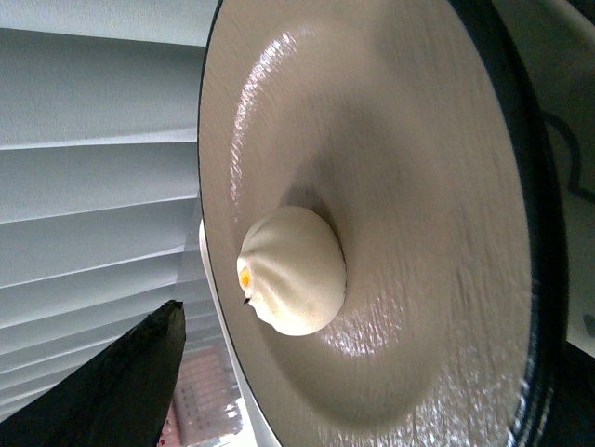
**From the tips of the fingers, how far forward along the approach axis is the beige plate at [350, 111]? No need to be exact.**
55 millimetres

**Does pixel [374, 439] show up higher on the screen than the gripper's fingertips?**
no

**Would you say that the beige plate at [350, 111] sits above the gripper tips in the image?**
yes

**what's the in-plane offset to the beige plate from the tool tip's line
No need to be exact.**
right: 10 millimetres; up: 41 millimetres

